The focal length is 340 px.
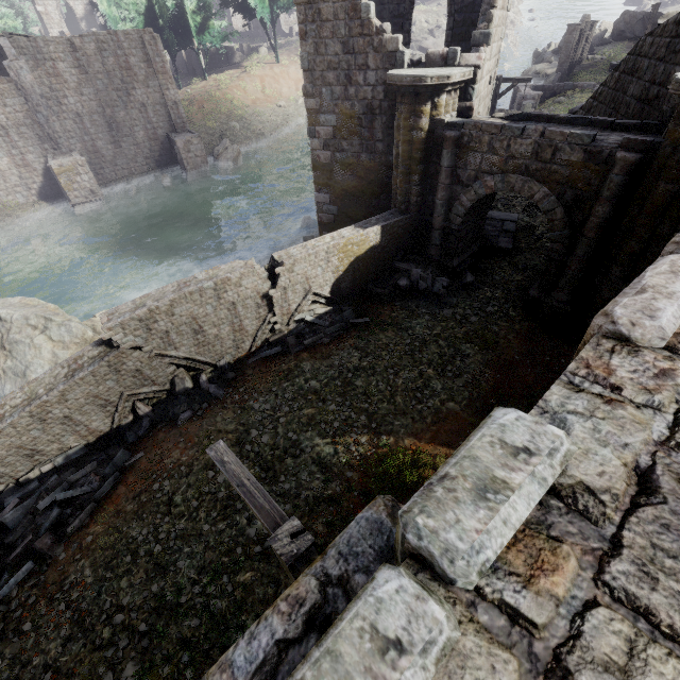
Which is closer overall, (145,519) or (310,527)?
(310,527)

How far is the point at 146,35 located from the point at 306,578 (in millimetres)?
38830

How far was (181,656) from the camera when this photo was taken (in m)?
6.07

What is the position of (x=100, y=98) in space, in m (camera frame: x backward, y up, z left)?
(-27.09, 19.26, 19.09)

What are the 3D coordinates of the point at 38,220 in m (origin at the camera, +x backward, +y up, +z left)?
(-26.62, 9.36, 23.59)

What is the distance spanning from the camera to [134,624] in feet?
21.2

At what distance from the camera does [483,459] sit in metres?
1.12

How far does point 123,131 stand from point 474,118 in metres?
31.0

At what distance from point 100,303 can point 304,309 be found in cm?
1572

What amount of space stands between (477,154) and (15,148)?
34096mm

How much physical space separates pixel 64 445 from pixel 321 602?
11.1 metres

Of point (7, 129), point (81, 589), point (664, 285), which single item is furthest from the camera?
point (7, 129)

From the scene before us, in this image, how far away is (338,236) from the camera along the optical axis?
37.8 feet

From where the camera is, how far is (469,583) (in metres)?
0.92

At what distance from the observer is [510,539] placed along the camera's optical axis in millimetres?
1029

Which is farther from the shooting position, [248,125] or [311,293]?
[248,125]

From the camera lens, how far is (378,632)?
85 cm

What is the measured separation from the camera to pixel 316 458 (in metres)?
8.41

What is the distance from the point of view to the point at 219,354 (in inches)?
423

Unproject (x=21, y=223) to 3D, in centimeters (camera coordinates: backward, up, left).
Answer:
(-2625, 898, 2457)

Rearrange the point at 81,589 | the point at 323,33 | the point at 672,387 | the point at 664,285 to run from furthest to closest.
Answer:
the point at 323,33 > the point at 81,589 > the point at 664,285 > the point at 672,387

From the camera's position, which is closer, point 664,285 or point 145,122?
point 664,285

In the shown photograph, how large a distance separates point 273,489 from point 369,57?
13.2 metres
